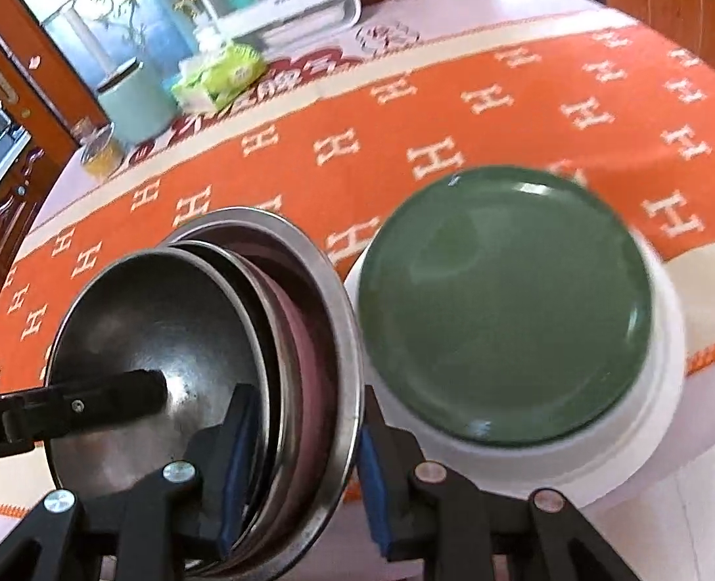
Q: Is distance camera to the green plate at (505, 305) smaller than 360 millimetres? Answer yes or no.
A: yes
Q: Estimate the camera's range to the surface at (85, 459). Measure in millimeters. Roughly is fine.
A: It's about 124 millimetres away.
Q: How much distance separates the camera from the surface at (321, 111) (millimeters)? Roughly is fine.
A: 457 millimetres from the camera.
